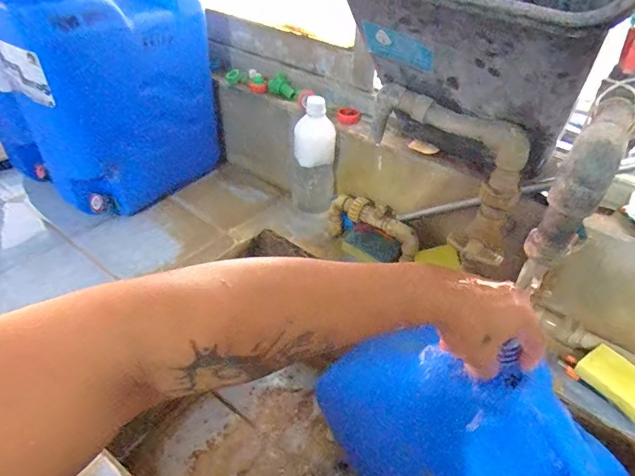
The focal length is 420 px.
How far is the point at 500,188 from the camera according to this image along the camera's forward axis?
511 mm

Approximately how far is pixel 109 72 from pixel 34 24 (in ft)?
0.440

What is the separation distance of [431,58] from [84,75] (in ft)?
2.087

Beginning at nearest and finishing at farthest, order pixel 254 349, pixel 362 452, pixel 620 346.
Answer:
pixel 254 349 → pixel 620 346 → pixel 362 452

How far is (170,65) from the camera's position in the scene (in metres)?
0.856

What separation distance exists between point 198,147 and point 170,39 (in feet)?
0.824

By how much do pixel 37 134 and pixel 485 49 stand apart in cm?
90.4

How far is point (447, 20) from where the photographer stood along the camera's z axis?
38.3 cm

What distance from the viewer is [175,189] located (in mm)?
993

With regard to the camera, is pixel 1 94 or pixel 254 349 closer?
pixel 254 349

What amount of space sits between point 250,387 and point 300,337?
70.6 cm

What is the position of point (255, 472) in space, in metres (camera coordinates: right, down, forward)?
(-0.114, 0.440, 0.794)

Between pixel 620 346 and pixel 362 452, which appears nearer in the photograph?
pixel 620 346

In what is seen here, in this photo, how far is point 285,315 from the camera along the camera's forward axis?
0.265 m

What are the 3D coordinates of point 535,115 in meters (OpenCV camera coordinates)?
(0.236, -0.132, 0.433)

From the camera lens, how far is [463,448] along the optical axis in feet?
2.440

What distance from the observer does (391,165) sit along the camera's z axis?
0.748 m

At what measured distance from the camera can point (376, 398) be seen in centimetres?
82.1

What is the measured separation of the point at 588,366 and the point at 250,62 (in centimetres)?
89.8

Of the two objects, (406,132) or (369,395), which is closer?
(406,132)

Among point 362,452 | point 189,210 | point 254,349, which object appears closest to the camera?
point 254,349

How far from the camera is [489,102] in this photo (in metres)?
0.471

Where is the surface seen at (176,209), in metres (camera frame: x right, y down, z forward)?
(-0.302, -0.062, 0.930)
